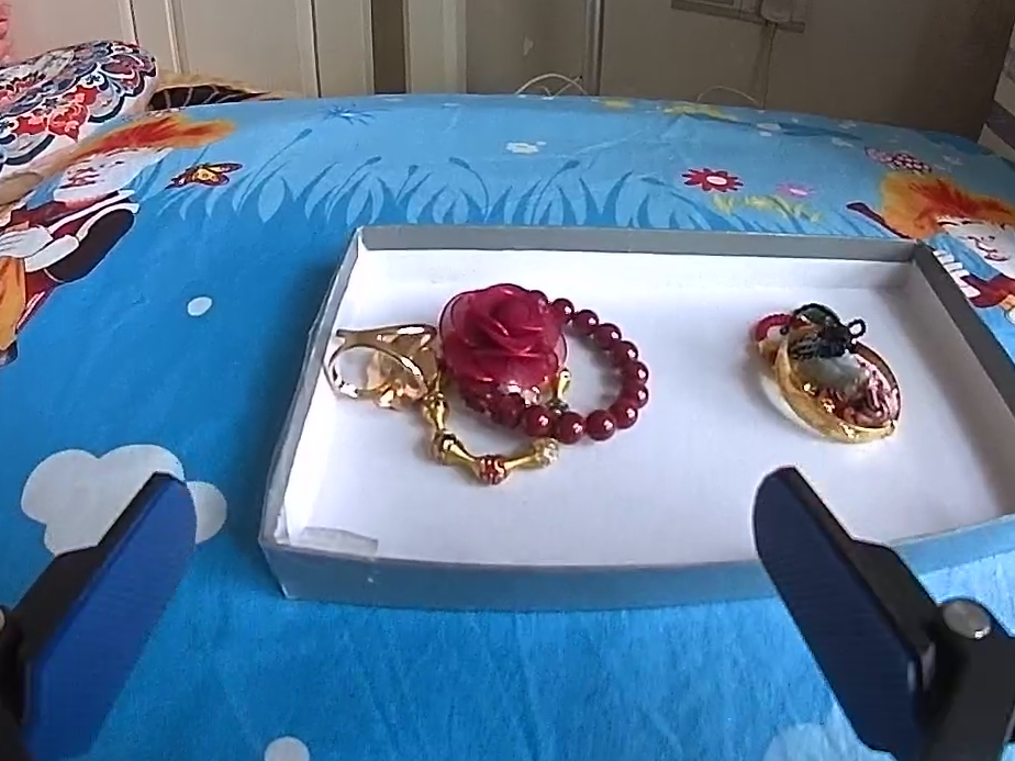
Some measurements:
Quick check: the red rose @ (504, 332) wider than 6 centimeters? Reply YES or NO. NO
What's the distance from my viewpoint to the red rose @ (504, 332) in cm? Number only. 24.4
